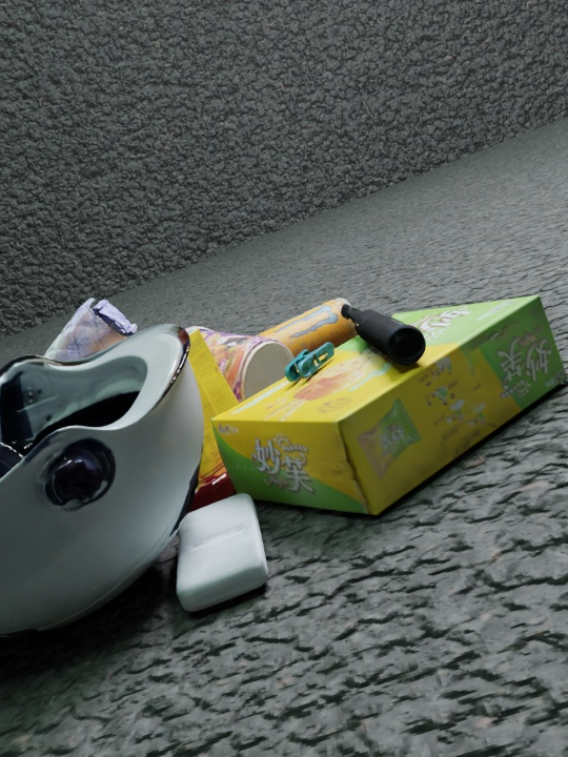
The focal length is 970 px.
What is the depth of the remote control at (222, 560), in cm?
62.0
